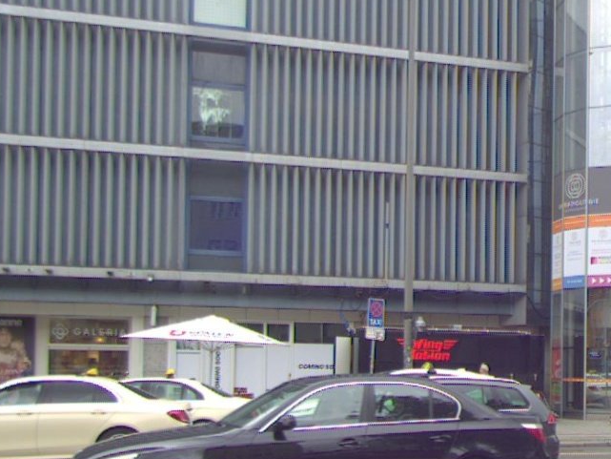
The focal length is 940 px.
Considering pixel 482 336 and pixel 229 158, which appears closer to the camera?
pixel 482 336

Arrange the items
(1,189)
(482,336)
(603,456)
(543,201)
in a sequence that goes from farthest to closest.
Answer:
(543,201)
(1,189)
(482,336)
(603,456)

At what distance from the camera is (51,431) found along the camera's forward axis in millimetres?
15038

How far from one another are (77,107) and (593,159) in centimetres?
1708

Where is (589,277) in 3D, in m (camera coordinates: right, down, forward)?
(9.15, 1.40, 29.49)

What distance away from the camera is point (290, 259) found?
33294 millimetres

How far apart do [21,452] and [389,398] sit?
8.70 meters

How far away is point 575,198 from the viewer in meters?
29.8

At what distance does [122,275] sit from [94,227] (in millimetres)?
1707

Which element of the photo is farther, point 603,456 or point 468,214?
point 468,214

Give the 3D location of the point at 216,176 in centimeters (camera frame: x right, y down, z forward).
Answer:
(-286, -169, 3416)

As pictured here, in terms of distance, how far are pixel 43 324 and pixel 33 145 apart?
6.03 metres

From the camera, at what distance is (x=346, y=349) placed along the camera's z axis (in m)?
30.2

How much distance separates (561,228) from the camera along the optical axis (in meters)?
30.2

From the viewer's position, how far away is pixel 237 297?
34.8 meters

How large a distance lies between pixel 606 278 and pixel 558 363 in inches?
126

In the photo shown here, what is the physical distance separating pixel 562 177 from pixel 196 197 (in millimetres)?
12544

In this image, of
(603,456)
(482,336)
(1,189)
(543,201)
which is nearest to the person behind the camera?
(603,456)

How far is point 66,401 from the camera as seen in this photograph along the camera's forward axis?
15.1 m

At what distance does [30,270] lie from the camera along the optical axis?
33197 mm

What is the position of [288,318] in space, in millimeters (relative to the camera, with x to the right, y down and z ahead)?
(-563, 3095, 34898)

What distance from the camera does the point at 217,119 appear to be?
3451cm

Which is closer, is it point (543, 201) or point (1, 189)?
point (1, 189)
